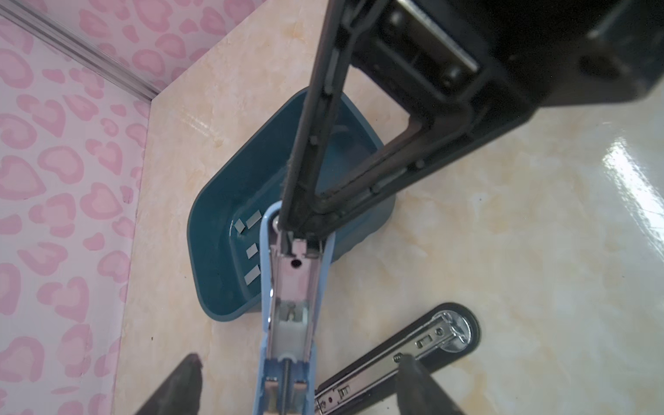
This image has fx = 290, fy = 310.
**Depth comparison between the staples at <251, 254> and the long black stapler at <371, 374>: which is farther?**
The staples

**Depth comparison between the spot at pixel <289, 362> and the spot at pixel <252, 243>: which is farther?**
The spot at pixel <252, 243>

**Depth comparison between the spot at pixel <85, 400> and the spot at pixel <279, 223>: which is farther?**
The spot at pixel <85, 400>

**Depth comparison between the spot at pixel <98, 325> and the spot at pixel <34, 339>: which is farther?**
The spot at pixel <98, 325>

**please estimate depth for the spot at pixel <236, 47>
Answer in inches.**
21 inches

**Estimate the real-world distance between the staples at <251, 254> and the long black stapler at <371, 374>. Answer in inches.**
8 inches

**How far apart are the spot at pixel <85, 400> and the spot at pixel <98, 325> in real space, point to point, in inches?**
4 inches

